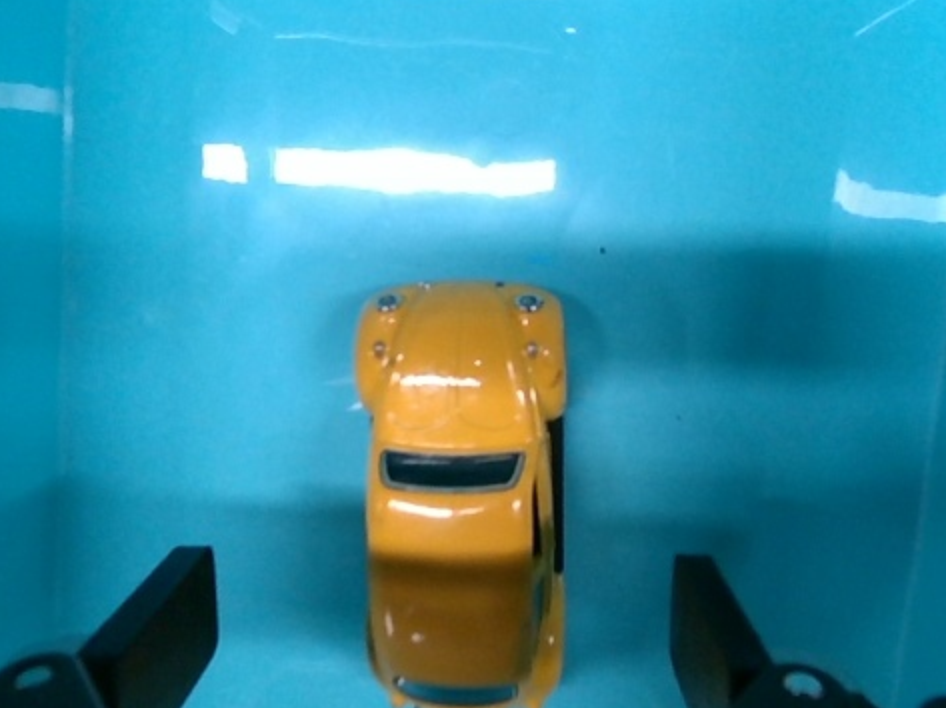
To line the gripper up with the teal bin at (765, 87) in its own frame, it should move 7.4 centimeters to the right and 11.1 centimeters up.
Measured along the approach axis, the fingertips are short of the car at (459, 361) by 0.7 centimeters.
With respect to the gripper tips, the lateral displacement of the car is 0.3 centimeters to the right.
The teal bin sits 18.1 centimeters from the camera.
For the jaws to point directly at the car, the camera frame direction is up.
